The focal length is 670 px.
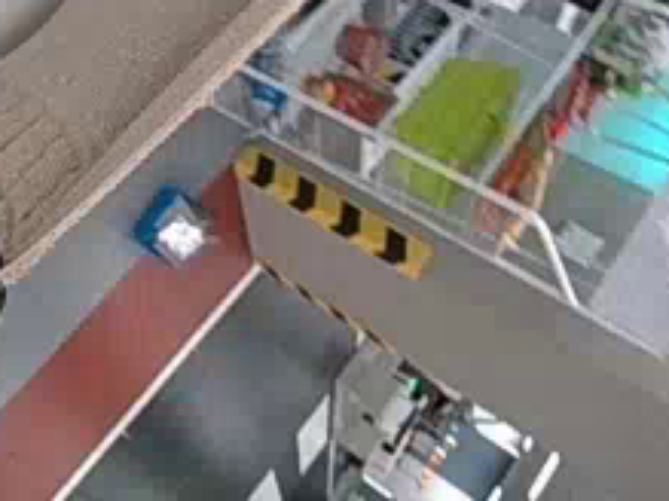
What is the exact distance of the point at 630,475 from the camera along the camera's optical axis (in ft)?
8.18

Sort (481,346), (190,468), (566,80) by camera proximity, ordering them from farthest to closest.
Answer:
(190,468) → (481,346) → (566,80)

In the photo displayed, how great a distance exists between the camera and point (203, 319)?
9.965 feet

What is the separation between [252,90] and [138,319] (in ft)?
3.64

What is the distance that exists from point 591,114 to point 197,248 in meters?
1.25

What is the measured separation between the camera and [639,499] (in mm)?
2583

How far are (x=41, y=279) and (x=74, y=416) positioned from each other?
83.9 cm

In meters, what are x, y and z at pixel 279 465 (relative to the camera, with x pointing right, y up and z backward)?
(-0.564, -2.150, -6.529)

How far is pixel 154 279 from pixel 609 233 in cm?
157.3

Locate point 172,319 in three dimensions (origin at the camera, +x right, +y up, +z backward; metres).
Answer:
(-0.694, -0.292, -2.749)

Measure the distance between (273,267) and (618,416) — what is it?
1.50m

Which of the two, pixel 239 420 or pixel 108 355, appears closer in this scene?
pixel 108 355

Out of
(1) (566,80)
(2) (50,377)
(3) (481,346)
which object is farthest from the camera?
(3) (481,346)

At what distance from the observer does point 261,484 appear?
6229 millimetres

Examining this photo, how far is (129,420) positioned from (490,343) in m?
1.62

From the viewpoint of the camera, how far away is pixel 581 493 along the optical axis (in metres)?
7.74

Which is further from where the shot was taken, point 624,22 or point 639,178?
point 639,178

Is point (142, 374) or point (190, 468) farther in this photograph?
point (190, 468)

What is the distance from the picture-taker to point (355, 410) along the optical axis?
784.4 centimetres

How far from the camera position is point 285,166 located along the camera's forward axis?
2.42m

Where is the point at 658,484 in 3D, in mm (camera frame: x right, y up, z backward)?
(1088, -804, -2437)

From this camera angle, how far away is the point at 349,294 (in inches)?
108.70

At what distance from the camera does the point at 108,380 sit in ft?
8.29
